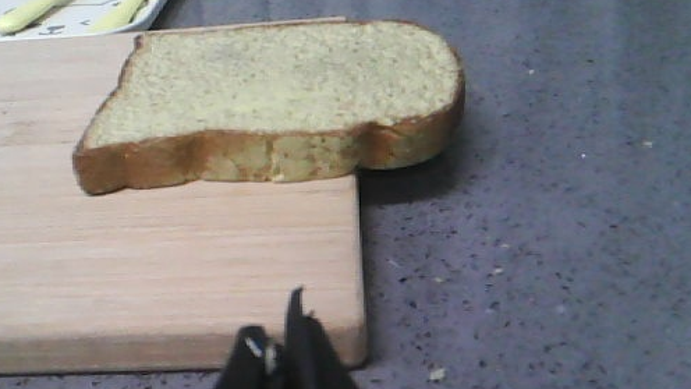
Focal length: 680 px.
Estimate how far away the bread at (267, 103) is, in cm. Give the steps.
Actual span: about 14.0 cm
Opposite edges: (95, 114), (462, 91)
Apparent span = sqrt((462 - 95)^2 + (114 - 91)^2) = 368 px
Distance = focal length * actual span / apparent span = 680 * 14.0 / 368 = 25.9 cm
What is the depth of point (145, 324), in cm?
19.1
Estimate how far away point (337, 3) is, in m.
0.457
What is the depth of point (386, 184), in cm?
26.8
